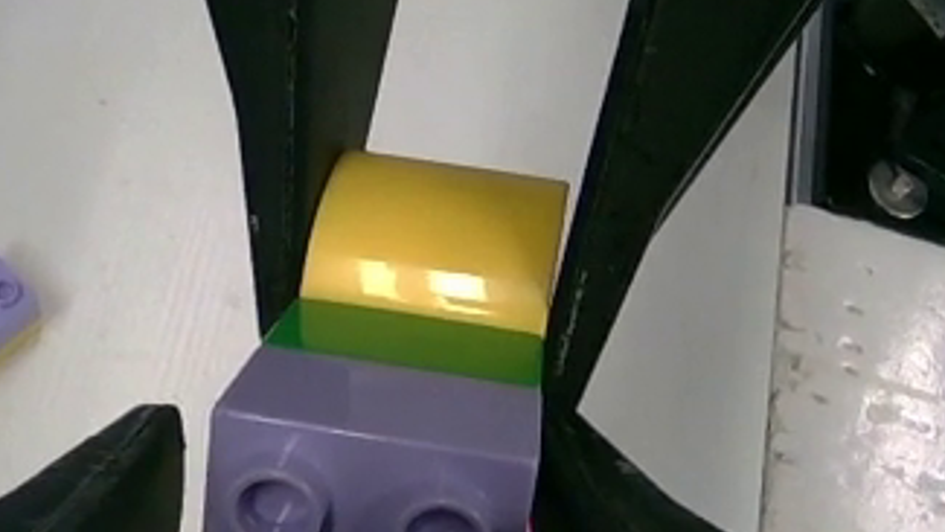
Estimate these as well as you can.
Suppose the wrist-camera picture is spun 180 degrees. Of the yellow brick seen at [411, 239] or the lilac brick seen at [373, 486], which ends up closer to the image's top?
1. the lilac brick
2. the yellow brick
1
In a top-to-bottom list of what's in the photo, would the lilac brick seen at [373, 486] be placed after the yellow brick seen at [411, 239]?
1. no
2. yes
2
